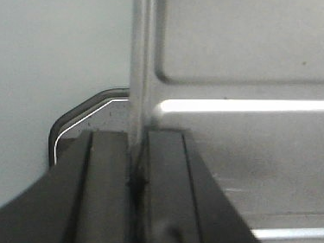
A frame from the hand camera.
> The silver tray seen at (276, 47) vs point (228, 221): how much deeper into the scene is the first?
A. 3 cm
B. 5 cm
B
> Need depth of point (105, 150) from the camera.
A. 5 cm
B. 11 cm
B
> In three-dimensional space, how far apart are point (284, 0) and point (70, 103)?
A. 87 cm
B. 23 cm
C. 45 cm
D. 12 cm
A
> How far away does point (284, 0) sit from the point where this was shot?
A. 8 cm
B. 12 cm
C. 20 cm
B
> Is point (309, 226) or is point (70, 103) the farther one from the camera?
A. point (70, 103)
B. point (309, 226)
A
